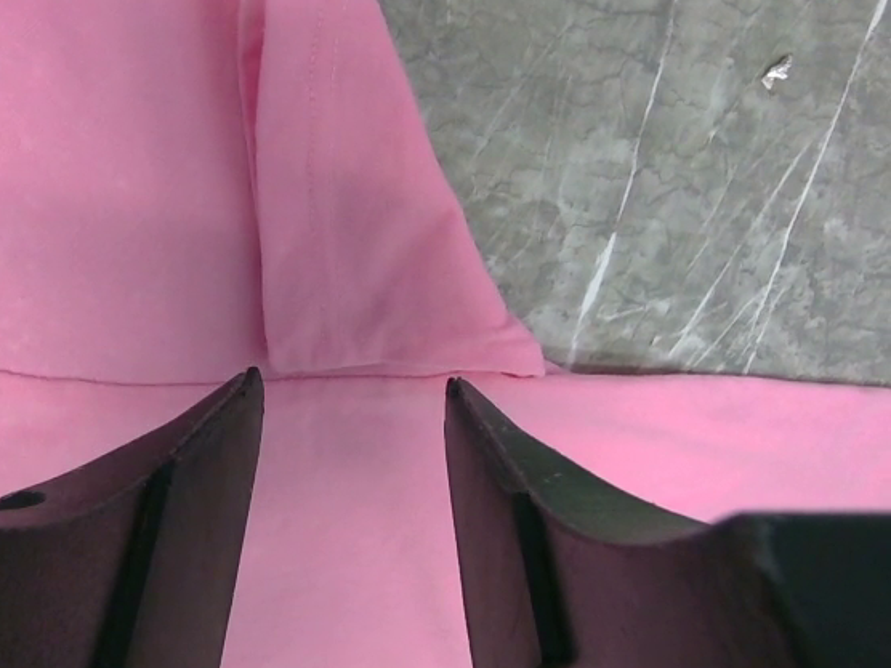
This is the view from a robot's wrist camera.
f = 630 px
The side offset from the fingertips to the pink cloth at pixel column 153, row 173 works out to 0.05 metres to the left.
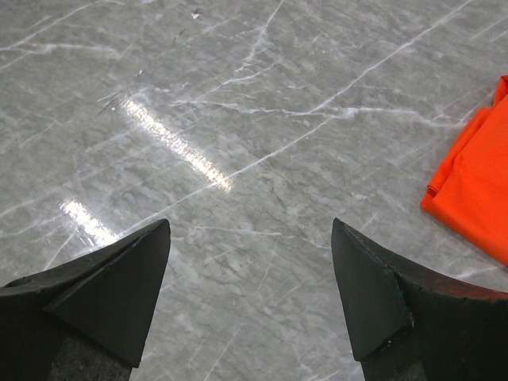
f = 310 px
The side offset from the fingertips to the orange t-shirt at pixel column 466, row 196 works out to 0.22 metres to the right.
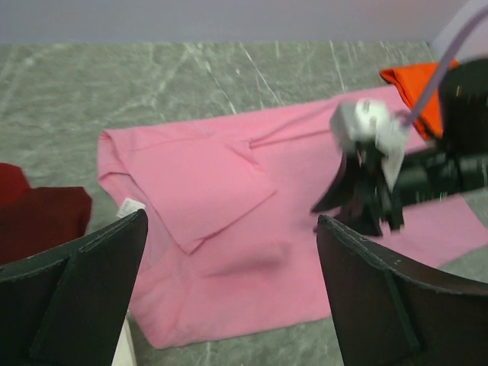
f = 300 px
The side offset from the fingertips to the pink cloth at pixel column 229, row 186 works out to 0.02 metres to the left.
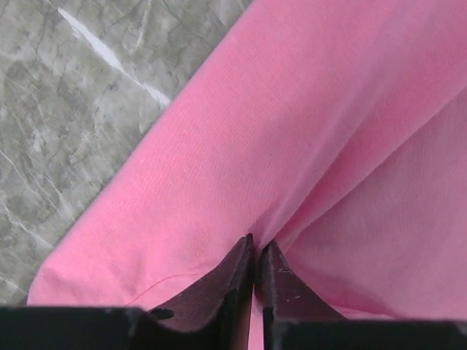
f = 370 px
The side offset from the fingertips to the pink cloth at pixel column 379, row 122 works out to 0.05 metres to the right.
